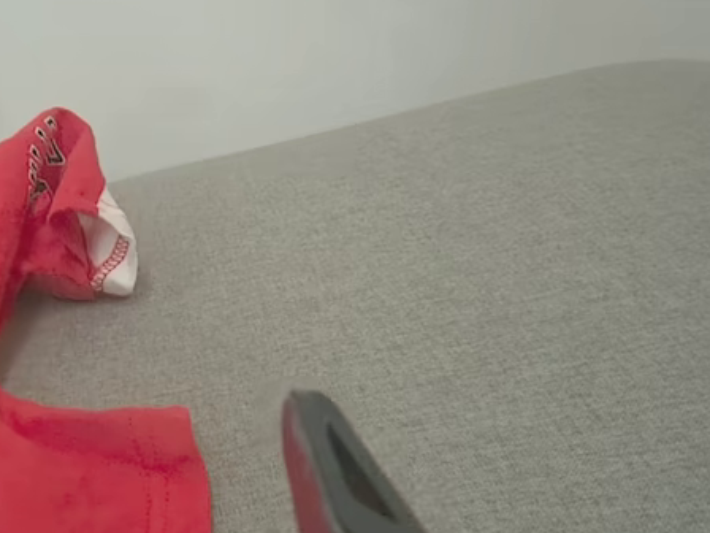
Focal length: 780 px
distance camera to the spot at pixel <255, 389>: 254 millimetres.
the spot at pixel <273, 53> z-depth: 621 millimetres.
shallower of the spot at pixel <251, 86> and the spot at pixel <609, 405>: The spot at pixel <609, 405>.
